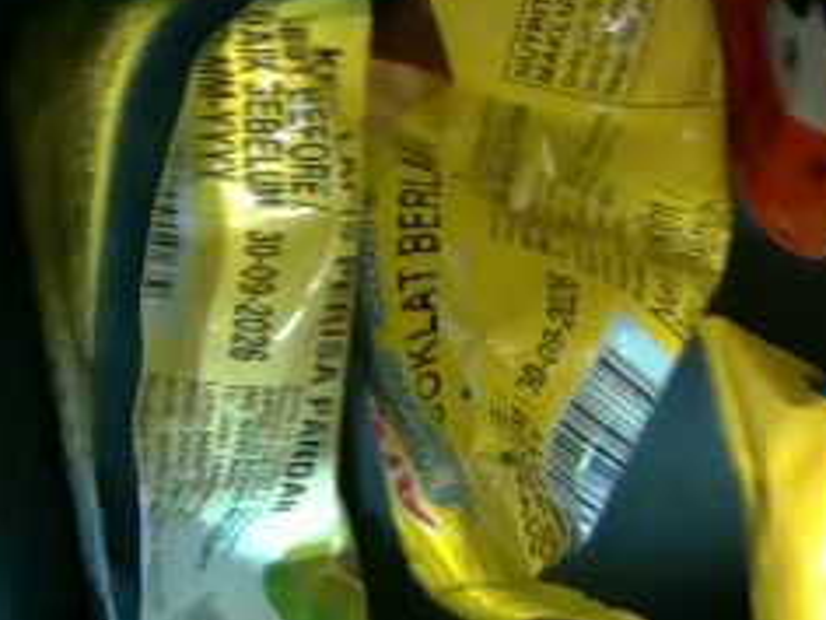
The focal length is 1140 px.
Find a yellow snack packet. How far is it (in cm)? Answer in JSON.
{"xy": [547, 253], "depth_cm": 11.9}
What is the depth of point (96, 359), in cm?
12.0
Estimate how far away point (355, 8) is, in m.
0.111
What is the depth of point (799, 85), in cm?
11.2
